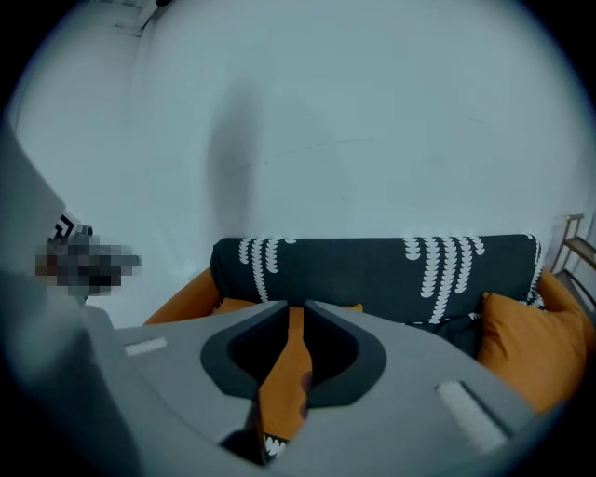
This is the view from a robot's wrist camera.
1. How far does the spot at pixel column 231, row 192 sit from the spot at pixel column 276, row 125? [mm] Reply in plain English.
The 3D distance between the spot at pixel column 276, row 125 and the spot at pixel column 231, row 192 comes to 291 millimetres.
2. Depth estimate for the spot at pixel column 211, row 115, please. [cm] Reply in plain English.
Relative to the camera, the spot at pixel column 211, row 115 sits at a depth of 38.3 centimetres.
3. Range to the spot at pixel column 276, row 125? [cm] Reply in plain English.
The camera is separated from the spot at pixel column 276, row 125 by 35.3 centimetres.
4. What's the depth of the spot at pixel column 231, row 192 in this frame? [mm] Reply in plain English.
The depth of the spot at pixel column 231, row 192 is 501 millimetres.
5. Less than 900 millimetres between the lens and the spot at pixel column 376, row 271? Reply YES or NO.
YES
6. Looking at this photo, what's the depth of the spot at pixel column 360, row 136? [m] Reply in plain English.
Relative to the camera, the spot at pixel column 360, row 136 sits at a depth of 0.305 metres.
